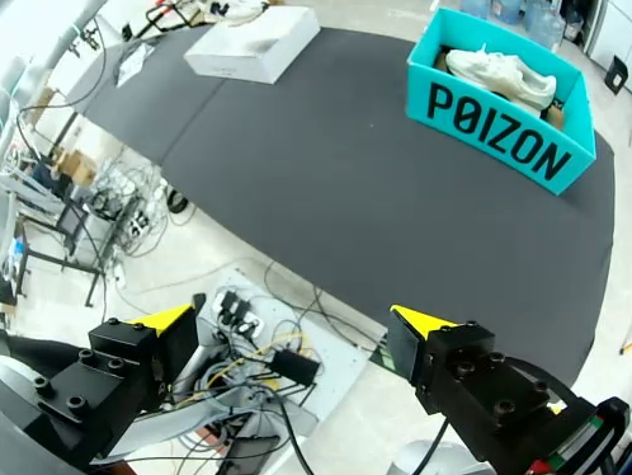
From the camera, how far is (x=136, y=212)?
5.471ft

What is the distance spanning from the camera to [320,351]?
42.42 inches

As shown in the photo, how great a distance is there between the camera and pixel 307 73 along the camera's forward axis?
64.1 cm

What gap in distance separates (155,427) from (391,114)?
106.7cm

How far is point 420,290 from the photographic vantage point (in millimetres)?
444

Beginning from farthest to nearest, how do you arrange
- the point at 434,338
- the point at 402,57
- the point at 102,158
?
the point at 102,158 → the point at 402,57 → the point at 434,338

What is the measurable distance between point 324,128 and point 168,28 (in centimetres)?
254.7

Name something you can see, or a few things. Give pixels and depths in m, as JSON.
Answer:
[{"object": "shoe", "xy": [231, 3], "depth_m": 0.521}]

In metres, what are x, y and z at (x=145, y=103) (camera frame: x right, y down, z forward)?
(-0.694, -0.541, 0.836)

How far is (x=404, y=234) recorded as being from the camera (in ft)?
1.56

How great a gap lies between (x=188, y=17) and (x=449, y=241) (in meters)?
4.38

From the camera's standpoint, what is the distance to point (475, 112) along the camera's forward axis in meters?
0.40

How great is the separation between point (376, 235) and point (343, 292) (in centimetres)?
12.0

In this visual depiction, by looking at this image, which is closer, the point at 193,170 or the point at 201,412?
the point at 193,170

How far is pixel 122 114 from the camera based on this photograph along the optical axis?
0.88 meters

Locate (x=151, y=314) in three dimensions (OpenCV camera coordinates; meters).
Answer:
(-1.041, 0.519, 1.450)

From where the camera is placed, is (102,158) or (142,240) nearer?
(142,240)

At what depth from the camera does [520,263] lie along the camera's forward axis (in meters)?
0.40
